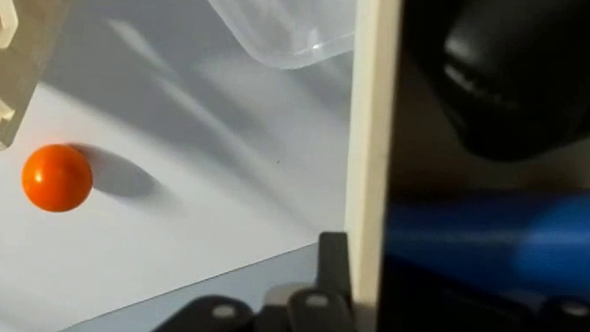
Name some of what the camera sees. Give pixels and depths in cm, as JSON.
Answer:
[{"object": "blue cylinder", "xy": [513, 238], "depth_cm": 16.2}]

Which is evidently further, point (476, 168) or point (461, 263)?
point (476, 168)

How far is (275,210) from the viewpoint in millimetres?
504

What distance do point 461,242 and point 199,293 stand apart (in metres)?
0.464

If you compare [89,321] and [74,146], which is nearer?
[74,146]

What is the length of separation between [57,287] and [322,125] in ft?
1.239

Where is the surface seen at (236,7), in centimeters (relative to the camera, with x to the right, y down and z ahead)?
(-2.1, -5.5, 22.2)

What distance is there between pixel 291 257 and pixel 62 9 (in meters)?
0.314

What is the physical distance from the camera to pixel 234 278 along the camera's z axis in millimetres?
576

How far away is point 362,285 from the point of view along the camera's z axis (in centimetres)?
13.3

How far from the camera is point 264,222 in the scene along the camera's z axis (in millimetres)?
518

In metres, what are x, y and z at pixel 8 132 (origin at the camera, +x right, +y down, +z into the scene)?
(-0.116, -0.014, 0.247)

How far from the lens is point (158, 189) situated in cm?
49.7

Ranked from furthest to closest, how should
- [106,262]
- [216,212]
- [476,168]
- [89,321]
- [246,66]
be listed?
[89,321] > [106,262] > [216,212] > [246,66] > [476,168]

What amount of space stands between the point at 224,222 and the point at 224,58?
0.176 metres

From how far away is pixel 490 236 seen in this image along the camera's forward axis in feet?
0.534

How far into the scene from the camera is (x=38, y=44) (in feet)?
0.893

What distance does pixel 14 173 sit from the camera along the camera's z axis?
0.495 meters
